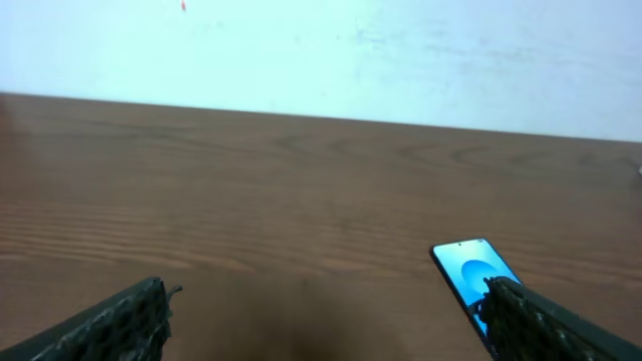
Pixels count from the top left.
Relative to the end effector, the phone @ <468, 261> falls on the right.
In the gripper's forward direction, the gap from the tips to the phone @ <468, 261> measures 20.8 centimetres.
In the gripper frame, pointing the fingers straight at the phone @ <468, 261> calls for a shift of 15.8 centimetres to the right and 16.1 centimetres down.
